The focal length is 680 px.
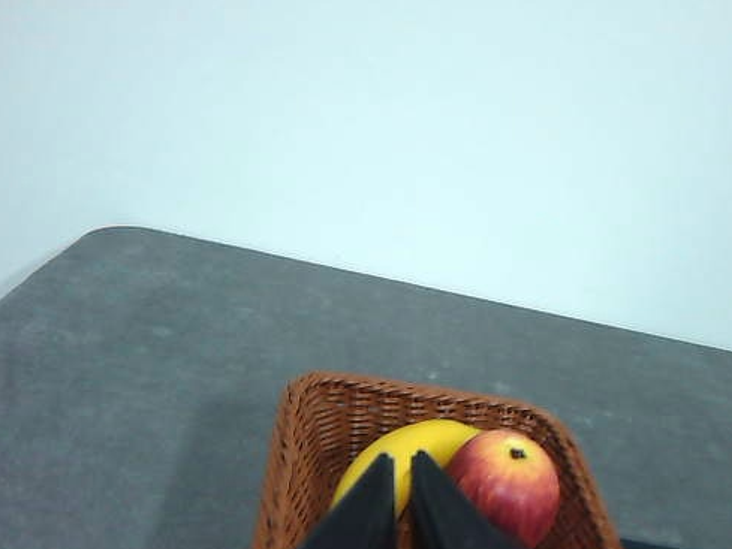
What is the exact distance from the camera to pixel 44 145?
2.434 feet

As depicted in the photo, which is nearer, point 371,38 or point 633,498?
point 633,498

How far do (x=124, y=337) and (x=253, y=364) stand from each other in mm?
105

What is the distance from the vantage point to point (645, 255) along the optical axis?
0.768 m

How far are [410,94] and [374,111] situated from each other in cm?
4.1

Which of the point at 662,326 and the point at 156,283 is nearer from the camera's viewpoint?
the point at 156,283

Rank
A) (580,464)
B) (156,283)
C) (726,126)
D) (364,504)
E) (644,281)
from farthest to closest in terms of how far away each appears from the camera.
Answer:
(644,281) → (726,126) → (156,283) → (580,464) → (364,504)

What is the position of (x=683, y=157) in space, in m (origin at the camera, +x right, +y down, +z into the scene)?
(0.341, -0.126, 0.723)

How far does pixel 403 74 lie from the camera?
0.701 meters

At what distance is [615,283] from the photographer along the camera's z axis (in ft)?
2.570

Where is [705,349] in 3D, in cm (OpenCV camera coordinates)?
(40.6, 8.9, 79.1)

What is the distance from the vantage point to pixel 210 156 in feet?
2.434

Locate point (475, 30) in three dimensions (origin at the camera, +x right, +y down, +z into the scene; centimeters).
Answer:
(10.8, -24.1, 68.2)

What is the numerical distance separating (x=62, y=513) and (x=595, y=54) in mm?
613

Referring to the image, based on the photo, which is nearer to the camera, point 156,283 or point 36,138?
point 156,283

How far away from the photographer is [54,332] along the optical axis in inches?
21.59

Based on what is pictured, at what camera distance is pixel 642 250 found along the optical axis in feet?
2.513

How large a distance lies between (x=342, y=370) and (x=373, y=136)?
0.271 meters

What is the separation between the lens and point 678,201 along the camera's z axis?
29.20 inches

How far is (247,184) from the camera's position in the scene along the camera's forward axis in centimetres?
75.3

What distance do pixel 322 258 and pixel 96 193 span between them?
25.2cm

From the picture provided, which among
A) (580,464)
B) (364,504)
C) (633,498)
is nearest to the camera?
(364,504)

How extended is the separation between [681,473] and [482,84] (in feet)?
1.368
